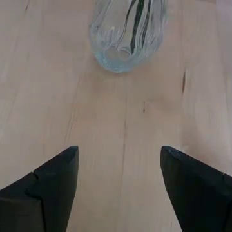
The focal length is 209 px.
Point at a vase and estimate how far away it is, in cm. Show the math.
Pixel: (129, 32)
Edge pixels: (89, 36), (163, 36)
Size in the image = 163 - 89 = 74 px
True size ≈ 5.9 cm
Distance from the camera = focal length × true size / size in the image = 209 × 5.9 / 74 = 16.7 cm
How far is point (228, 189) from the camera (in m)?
0.06
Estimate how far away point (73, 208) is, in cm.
14.4
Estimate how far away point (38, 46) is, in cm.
19.3
